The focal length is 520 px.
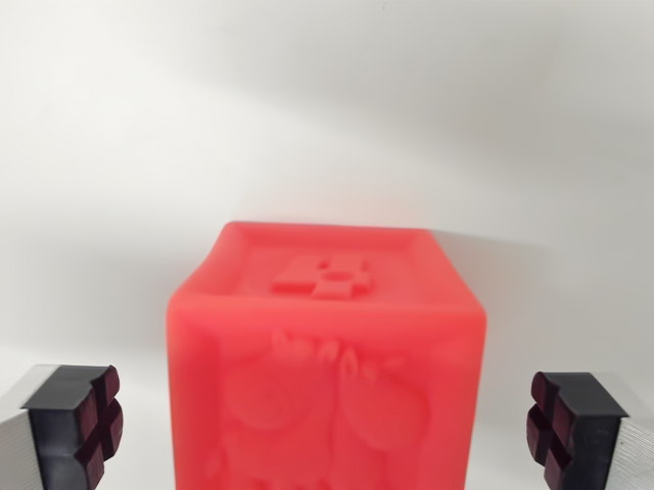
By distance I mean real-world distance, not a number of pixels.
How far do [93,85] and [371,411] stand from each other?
0.100 meters

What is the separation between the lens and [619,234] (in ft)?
0.445

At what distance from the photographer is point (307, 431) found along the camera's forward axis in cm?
9.5

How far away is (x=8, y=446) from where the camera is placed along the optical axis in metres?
0.082

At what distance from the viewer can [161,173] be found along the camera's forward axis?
5.22 inches

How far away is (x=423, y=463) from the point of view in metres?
0.098

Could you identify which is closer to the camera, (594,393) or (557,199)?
(594,393)

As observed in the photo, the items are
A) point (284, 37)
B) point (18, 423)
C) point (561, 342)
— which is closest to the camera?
point (18, 423)

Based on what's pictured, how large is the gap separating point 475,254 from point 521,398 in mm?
46

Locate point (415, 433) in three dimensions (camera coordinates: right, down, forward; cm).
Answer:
(1.5, 3.5, 9.6)

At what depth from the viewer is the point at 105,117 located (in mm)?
129

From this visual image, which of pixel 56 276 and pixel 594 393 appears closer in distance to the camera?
pixel 594 393

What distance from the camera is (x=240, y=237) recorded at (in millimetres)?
129

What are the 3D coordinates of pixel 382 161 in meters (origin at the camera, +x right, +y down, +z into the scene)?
(0.012, -0.022, 0.131)

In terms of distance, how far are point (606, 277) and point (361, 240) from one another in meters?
0.067

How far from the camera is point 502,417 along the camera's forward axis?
0.497 feet

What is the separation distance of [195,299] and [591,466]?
74mm

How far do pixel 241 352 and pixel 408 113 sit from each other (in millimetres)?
73

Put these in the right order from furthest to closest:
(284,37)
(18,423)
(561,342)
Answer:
1. (561,342)
2. (284,37)
3. (18,423)

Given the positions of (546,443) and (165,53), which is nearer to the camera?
(546,443)

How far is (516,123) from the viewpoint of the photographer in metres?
0.128

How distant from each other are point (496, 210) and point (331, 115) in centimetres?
4.9

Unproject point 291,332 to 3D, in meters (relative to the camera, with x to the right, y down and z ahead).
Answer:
(-0.007, 0.015, 0.089)
